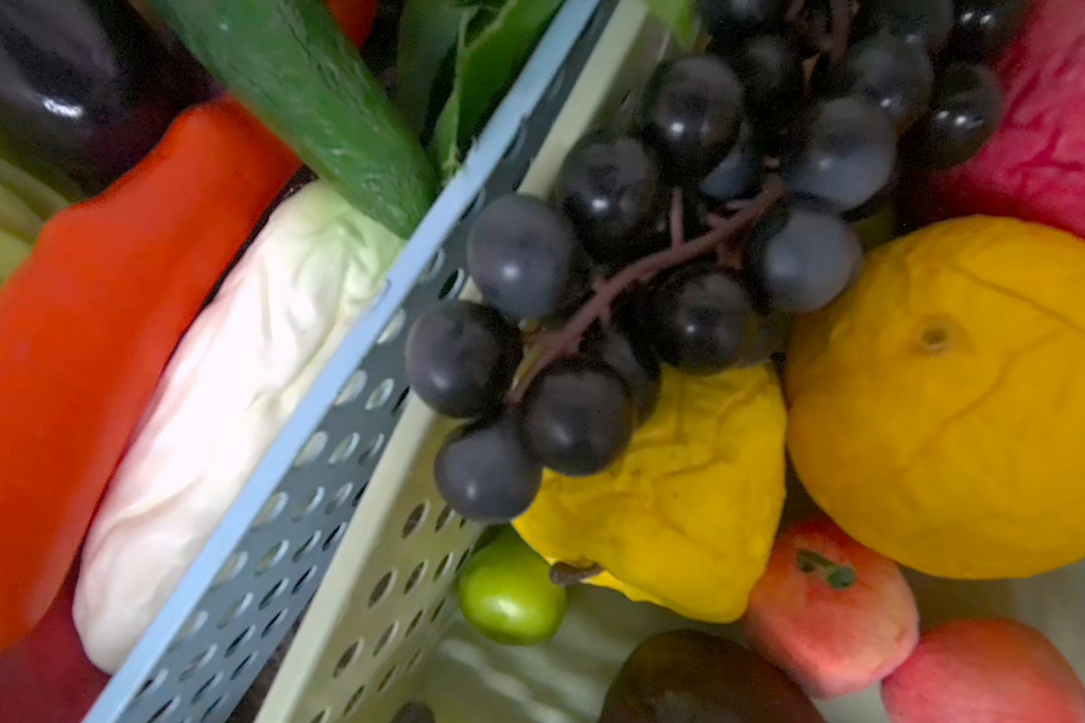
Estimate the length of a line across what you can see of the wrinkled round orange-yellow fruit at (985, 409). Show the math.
Real span ≈ 6.5 cm
Opposite edges: (985, 217), (985, 579)
Apparent span = 579 - 217 = 362 px
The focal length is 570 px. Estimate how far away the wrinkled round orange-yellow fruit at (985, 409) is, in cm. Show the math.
Depth = focal length * real span / apparent span = 570 * 6.5 / 362 = 10.2 cm
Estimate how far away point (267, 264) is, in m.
0.127
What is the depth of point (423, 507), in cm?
12.0
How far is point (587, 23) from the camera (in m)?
0.106
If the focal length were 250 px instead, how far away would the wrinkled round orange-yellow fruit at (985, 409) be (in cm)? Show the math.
Depth = focal length * real span / apparent span = 250 * 6.5 / 362 = 4.5 cm
